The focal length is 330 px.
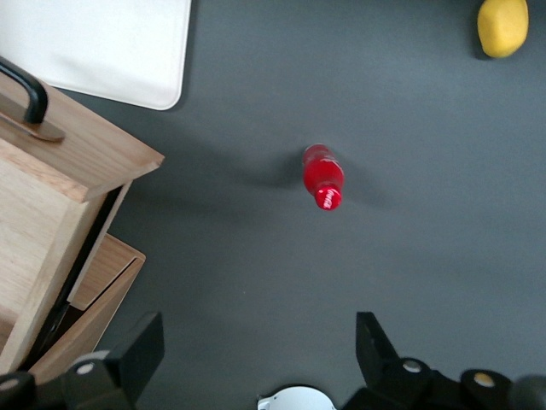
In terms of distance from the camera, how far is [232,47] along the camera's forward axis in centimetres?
47.5

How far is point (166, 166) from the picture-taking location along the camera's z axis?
0.544 metres

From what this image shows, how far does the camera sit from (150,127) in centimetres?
52.2

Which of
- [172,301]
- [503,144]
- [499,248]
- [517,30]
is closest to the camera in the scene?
[517,30]

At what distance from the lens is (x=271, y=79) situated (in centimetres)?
48.8

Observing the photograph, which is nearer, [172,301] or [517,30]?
[517,30]

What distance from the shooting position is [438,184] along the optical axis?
533mm

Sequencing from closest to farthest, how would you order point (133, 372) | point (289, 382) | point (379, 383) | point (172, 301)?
point (379, 383)
point (133, 372)
point (172, 301)
point (289, 382)

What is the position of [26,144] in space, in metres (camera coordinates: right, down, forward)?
(-0.182, -0.044, 0.236)

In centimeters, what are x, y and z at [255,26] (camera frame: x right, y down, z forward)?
(-3.1, -25.5, 46.4)

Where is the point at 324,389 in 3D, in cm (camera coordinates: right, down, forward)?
(10.2, 39.8, 70.4)

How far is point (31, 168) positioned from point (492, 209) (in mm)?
620

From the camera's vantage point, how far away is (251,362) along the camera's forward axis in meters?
0.685

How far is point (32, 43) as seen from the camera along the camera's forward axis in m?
0.483

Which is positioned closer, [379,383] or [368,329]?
[379,383]

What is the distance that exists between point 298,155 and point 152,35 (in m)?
0.278

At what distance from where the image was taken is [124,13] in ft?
1.523

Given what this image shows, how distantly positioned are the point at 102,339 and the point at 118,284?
0.259m

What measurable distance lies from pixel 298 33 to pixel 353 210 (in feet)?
0.940

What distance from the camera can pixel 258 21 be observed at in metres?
0.461

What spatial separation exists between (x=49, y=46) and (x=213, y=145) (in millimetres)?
278

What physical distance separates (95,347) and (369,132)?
0.638m

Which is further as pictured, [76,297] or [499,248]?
[499,248]
